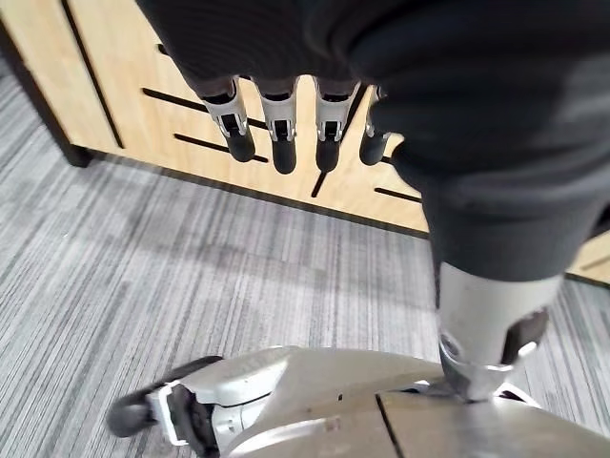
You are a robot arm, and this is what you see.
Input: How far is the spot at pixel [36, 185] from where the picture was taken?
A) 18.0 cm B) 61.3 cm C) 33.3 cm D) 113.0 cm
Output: B)
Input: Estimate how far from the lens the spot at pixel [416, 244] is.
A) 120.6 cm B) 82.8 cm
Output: B)
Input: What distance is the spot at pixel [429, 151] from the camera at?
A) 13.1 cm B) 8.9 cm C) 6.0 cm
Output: C)
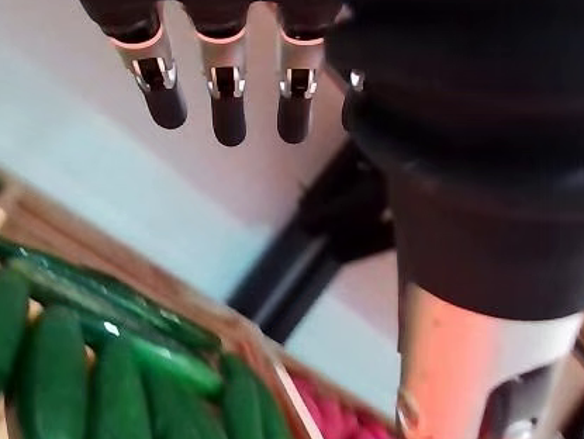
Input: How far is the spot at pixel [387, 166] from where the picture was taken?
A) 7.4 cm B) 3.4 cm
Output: A)
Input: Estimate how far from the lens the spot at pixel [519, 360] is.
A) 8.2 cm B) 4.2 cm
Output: A)
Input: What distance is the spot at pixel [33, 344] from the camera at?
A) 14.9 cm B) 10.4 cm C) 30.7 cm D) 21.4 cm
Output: C)
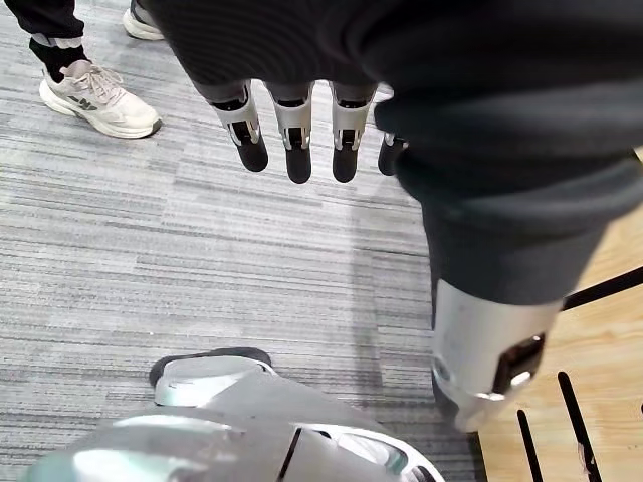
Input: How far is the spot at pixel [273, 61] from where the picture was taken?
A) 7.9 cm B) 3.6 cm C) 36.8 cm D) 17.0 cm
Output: A)
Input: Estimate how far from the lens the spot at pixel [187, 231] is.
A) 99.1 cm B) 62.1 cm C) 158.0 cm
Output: B)
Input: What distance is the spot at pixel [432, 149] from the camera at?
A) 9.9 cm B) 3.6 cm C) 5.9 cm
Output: C)
